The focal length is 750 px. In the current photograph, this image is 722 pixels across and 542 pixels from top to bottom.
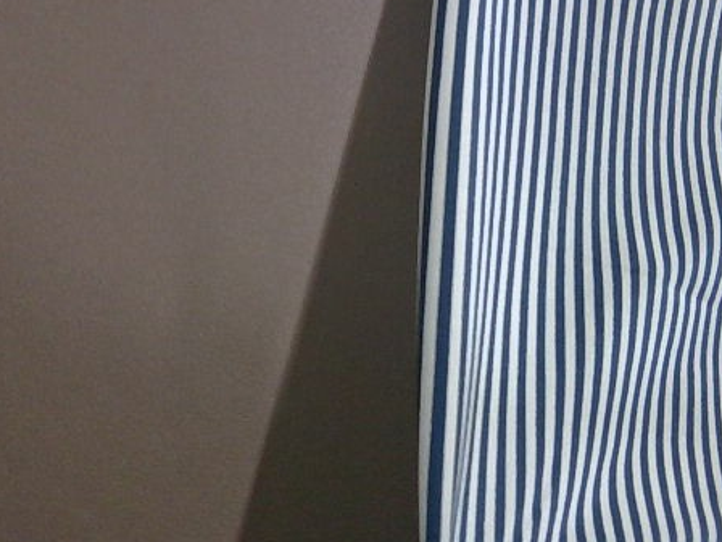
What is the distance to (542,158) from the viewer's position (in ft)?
0.76

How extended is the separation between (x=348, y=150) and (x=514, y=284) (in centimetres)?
6.3

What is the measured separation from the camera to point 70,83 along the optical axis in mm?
186

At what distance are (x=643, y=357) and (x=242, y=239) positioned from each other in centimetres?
12.8

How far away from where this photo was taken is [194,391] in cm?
18.7

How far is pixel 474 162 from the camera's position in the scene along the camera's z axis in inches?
8.56

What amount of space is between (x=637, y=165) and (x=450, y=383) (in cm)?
10.8

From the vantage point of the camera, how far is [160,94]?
194 millimetres

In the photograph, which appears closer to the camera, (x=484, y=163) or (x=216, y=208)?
(x=216, y=208)

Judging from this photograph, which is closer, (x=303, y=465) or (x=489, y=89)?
(x=303, y=465)

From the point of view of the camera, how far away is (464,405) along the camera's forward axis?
0.19 meters

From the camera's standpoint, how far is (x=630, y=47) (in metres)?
0.24

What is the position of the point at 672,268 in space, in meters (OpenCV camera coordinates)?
(0.099, -0.001, 0.236)

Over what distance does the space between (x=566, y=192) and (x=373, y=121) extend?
66mm

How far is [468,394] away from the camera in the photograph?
7.95 inches

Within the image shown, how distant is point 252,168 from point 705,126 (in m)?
0.15

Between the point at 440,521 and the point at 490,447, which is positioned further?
the point at 490,447

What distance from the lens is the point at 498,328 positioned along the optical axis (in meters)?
0.22

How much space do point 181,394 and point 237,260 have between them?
0.04 m

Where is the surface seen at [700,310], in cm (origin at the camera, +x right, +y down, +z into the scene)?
(11.0, 1.3, 24.0)

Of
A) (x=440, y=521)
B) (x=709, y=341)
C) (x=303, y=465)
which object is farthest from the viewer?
(x=709, y=341)

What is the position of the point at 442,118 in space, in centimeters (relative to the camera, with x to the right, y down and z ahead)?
(2.3, -4.4, 21.4)

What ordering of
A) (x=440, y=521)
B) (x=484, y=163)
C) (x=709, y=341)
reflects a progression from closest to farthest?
(x=440, y=521)
(x=484, y=163)
(x=709, y=341)
